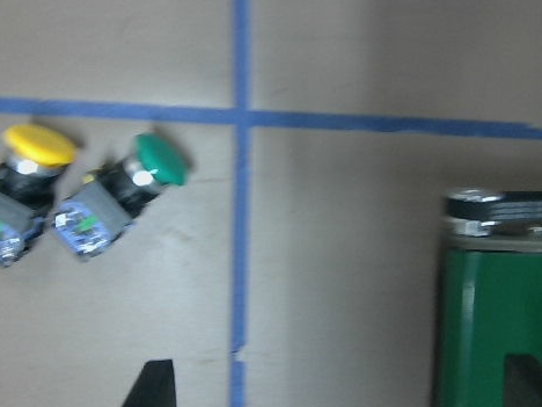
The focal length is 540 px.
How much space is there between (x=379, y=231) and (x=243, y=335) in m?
0.115

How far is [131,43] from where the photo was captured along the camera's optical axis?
330 mm

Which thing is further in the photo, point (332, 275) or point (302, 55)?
point (332, 275)

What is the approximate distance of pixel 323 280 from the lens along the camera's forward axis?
0.359 meters

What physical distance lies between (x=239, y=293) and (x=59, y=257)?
12.0 cm

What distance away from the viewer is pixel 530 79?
12.88 inches

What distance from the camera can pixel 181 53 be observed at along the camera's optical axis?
0.330 meters

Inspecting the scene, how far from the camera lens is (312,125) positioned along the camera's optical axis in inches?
13.26

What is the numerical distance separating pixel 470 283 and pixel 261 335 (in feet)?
0.465

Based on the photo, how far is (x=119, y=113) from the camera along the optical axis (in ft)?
1.114

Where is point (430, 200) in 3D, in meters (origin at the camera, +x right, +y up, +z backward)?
(0.104, 0.002, -0.346)

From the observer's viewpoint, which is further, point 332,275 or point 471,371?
point 332,275

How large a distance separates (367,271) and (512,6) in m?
0.191

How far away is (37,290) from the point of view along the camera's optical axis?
36.6cm

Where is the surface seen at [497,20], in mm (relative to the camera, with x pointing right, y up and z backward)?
(140, 113, -320)

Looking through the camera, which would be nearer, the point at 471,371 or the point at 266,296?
the point at 471,371

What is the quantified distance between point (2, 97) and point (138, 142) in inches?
3.72

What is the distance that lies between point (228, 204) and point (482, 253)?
159mm

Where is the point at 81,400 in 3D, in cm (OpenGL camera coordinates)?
(-12.9, -13.5, -38.1)

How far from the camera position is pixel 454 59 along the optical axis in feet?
1.069

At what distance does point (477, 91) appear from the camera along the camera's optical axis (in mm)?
330
